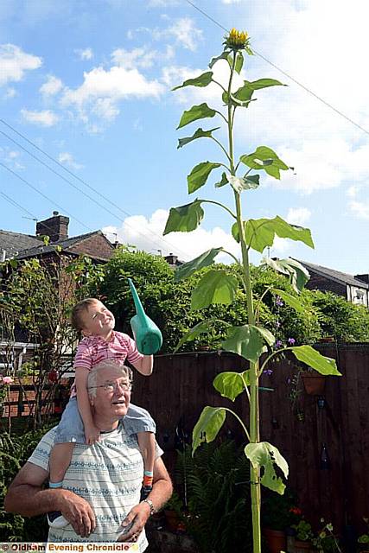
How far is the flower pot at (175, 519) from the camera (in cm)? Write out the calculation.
Edge pixels: (174, 510), (174, 531)
Actual span ≈ 16.3 cm
Apparent span = 531 - 510 = 21 px
Focal length ≈ 580 px
Distance from the camera = focal length * actual span / apparent span = 580 * 16.3 / 21 = 450.2 cm
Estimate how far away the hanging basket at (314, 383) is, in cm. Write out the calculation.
Edge pixels: (313, 371), (313, 395)
Actual span ≈ 16.6 cm
Apparent span = 395 - 371 = 24 px
Distance from the camera = focal length * actual span / apparent span = 580 * 16.6 / 24 = 401.2 cm
